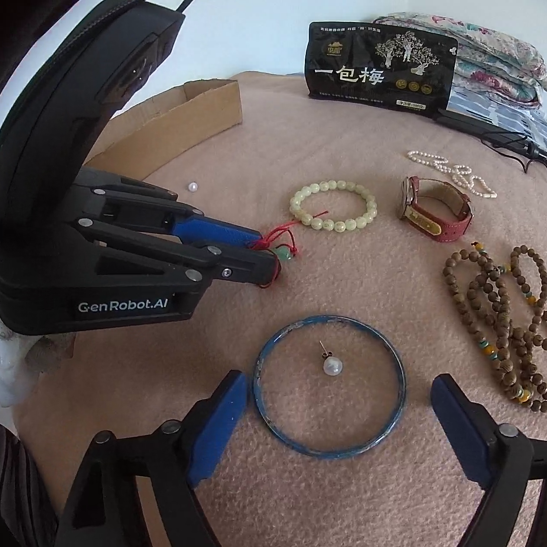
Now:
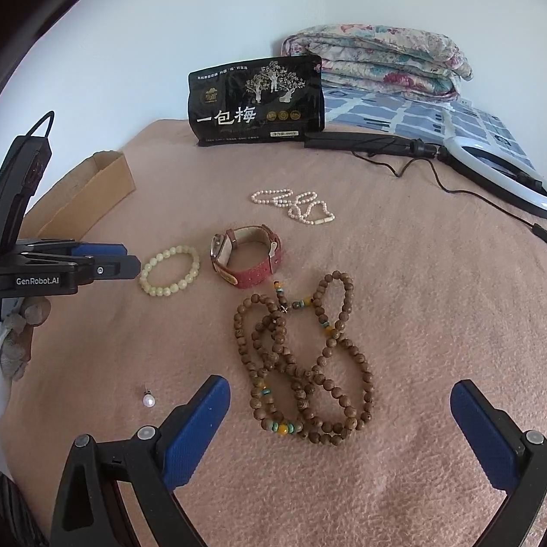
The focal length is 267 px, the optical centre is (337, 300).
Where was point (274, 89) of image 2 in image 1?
[406, 59]
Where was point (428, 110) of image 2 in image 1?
[513, 114]
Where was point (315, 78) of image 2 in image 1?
[449, 59]
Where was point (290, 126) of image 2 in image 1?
[418, 99]
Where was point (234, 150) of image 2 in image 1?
[357, 109]
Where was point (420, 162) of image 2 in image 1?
[536, 164]
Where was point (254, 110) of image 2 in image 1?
[381, 74]
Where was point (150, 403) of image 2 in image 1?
[336, 370]
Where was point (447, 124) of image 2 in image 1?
[534, 131]
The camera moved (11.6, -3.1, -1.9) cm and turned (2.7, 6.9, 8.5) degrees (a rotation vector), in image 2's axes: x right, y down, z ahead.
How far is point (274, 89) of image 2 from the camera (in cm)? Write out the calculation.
Same point in image 1: (406, 59)
Lens distortion: too large to triangulate
Depth by eye ≈ 31.3 cm
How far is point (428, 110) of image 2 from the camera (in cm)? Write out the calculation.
Same point in image 1: (513, 114)
Lens distortion: too large to triangulate
Depth by eye ≈ 69.8 cm
